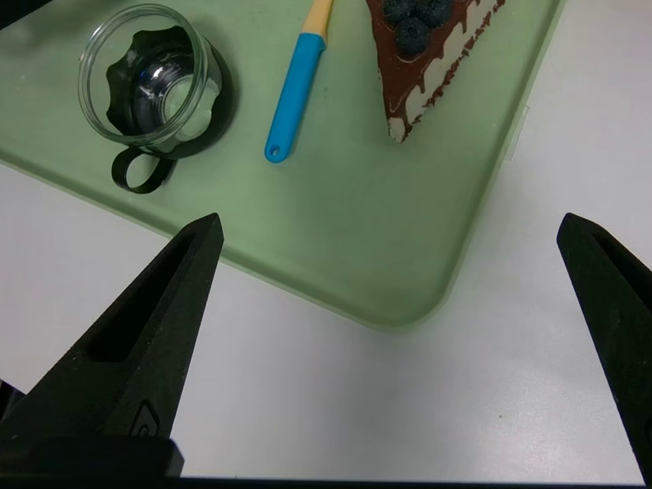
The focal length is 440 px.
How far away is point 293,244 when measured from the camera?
262mm

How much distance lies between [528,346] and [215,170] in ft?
0.683

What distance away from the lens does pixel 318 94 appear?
0.863 feet

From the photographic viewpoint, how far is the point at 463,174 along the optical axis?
0.236 m

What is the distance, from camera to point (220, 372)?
0.889 ft

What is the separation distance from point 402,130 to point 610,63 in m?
0.114

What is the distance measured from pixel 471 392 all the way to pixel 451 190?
4.28 inches

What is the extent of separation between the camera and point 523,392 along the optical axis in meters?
0.222

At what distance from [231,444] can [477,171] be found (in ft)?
0.701

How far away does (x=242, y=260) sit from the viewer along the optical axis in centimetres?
27.1

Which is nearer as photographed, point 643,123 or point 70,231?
point 643,123

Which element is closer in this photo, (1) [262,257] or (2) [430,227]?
(2) [430,227]

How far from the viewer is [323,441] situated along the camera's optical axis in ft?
0.821

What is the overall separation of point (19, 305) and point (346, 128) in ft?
0.852

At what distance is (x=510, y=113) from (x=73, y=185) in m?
0.284

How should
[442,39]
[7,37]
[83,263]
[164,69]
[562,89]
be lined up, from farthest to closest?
1. [7,37]
2. [83,263]
3. [164,69]
4. [562,89]
5. [442,39]

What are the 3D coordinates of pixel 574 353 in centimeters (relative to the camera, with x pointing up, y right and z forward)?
(-5.6, 12.7, 21.6)

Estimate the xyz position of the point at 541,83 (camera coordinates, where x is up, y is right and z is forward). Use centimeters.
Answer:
(8.6, 11.6, 23.0)

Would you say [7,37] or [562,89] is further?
[7,37]

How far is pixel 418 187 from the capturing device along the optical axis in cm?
24.3

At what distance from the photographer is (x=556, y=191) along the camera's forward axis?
0.733 feet

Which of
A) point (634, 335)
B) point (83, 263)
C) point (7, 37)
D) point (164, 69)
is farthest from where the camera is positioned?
point (7, 37)

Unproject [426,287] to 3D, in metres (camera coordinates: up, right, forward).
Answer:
(-0.024, 0.055, 0.239)
